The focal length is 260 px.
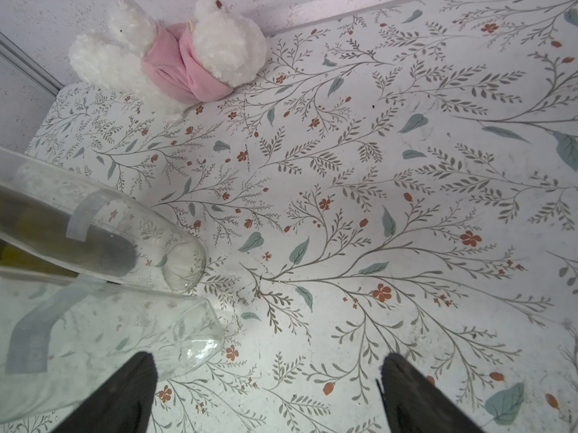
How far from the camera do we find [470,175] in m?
0.28

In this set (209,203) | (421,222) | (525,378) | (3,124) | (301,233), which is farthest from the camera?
(3,124)

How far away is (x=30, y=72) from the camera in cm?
63.3

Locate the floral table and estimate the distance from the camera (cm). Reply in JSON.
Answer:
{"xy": [425, 233], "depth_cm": 26.9}

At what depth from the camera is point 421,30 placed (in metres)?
0.37

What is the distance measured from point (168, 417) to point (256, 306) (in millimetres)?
144

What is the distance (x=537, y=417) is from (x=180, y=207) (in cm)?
40.6

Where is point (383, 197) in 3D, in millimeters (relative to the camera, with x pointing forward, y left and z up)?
(295, -101, 19)

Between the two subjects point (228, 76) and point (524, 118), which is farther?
point (228, 76)

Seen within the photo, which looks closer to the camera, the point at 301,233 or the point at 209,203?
the point at 301,233

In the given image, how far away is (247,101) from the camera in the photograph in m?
0.42

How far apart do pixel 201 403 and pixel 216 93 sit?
37.9cm

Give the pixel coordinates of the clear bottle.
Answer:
[89,339]

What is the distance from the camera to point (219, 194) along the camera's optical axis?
0.36 m

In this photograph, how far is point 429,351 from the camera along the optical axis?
0.765 ft

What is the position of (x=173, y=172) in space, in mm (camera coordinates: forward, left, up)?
(410, 186, 66)

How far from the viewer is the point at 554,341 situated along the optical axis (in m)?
0.22

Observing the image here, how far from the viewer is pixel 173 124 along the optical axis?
0.46 meters

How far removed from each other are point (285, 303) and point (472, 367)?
0.535ft
